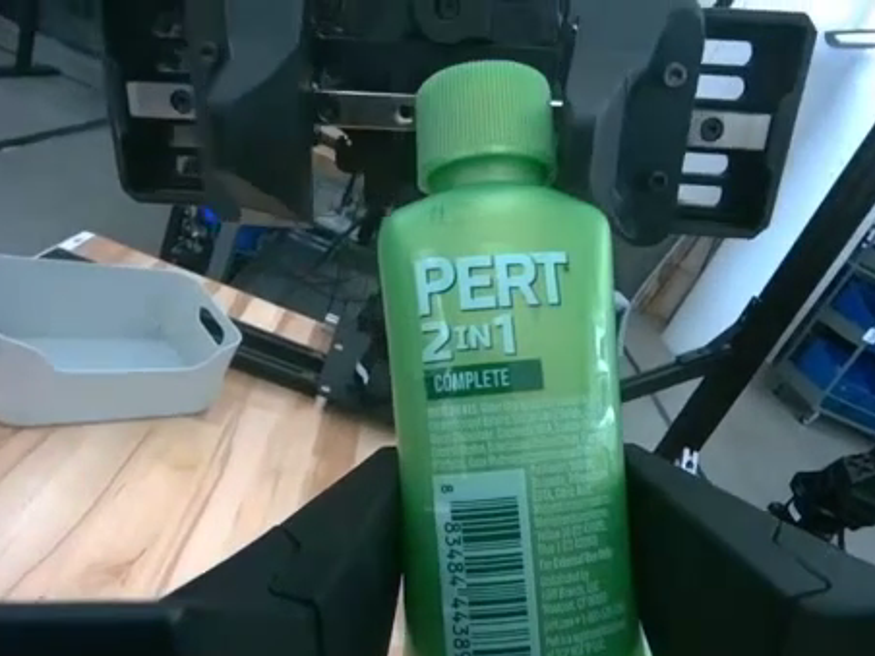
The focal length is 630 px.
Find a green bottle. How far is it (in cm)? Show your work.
Pixel: (498, 248)
Endpoints: (393, 388), (615, 375)
Size in the image = √((615 − 393)² + (388 − 375)²) = 222 px
True size ≈ 3.2 cm
Depth = focal length × true size ÷ size in the image = 630 × 3.2 ÷ 222 = 9.1 cm
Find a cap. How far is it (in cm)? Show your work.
Pixel: (484, 99)
Endpoints: (417, 130), (549, 116)
Size in the image = √((549 − 417)² + (130 − 116)²) = 133 px
True size ≈ 2.1 cm
Depth = focal length × true size ÷ size in the image = 630 × 2.1 ÷ 133 = 9.9 cm
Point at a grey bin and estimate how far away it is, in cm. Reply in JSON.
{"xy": [101, 341], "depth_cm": 61.6}
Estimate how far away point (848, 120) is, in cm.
364.3
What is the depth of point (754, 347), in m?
0.678
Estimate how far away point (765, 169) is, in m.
0.166
